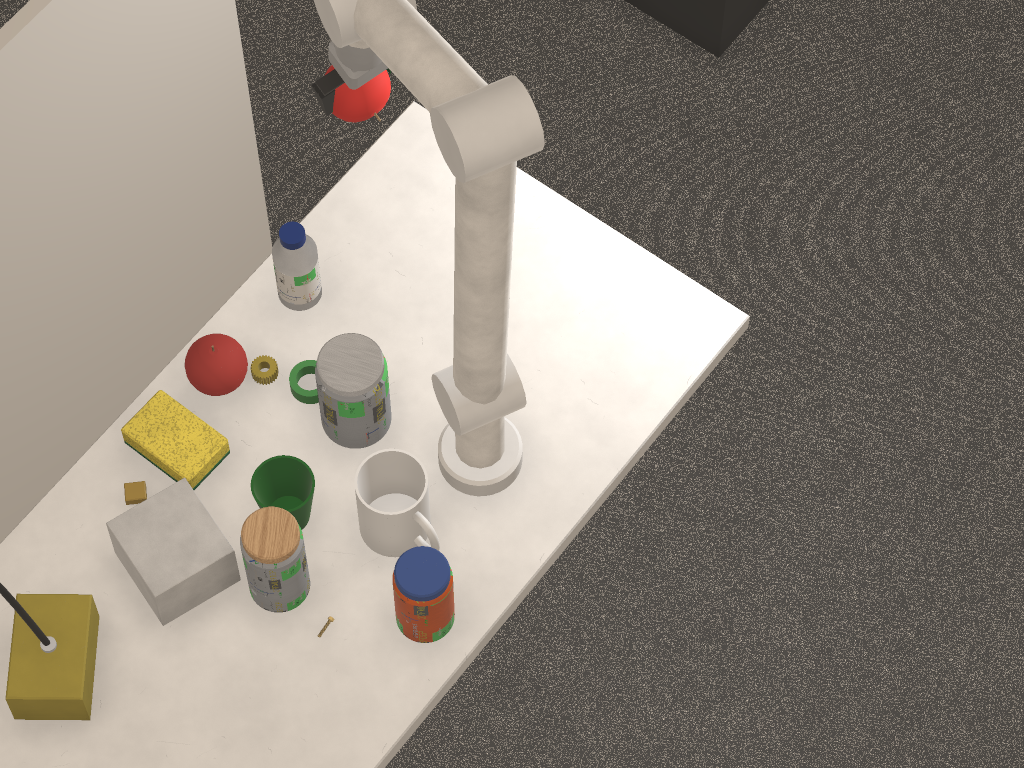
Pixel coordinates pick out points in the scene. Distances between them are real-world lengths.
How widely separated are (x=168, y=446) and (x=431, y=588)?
385 millimetres

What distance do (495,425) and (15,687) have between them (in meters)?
0.589

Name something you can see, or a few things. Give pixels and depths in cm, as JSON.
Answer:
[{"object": "sponge", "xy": [175, 440], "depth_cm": 305.2}, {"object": "jar", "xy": [353, 390], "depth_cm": 296.1}]

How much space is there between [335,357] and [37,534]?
0.396 metres

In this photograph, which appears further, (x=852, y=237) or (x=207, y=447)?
(x=852, y=237)

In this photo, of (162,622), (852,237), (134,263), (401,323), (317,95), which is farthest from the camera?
(852,237)

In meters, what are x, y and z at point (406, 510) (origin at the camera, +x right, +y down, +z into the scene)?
(-0.115, 0.137, 2.923)

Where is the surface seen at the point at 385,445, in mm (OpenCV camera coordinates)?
(-145, 70, 3085)

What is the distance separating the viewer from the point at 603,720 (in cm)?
386.2

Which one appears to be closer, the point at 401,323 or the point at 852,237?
the point at 401,323

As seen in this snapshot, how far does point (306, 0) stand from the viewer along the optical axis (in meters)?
4.462

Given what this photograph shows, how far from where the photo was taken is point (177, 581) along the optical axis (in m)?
2.916

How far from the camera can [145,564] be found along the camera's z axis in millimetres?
2926

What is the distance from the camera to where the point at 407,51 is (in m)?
2.482

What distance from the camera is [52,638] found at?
2897mm

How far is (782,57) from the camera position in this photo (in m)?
4.408

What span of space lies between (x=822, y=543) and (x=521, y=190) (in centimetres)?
99.0

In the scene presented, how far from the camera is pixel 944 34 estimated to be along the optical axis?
4429mm
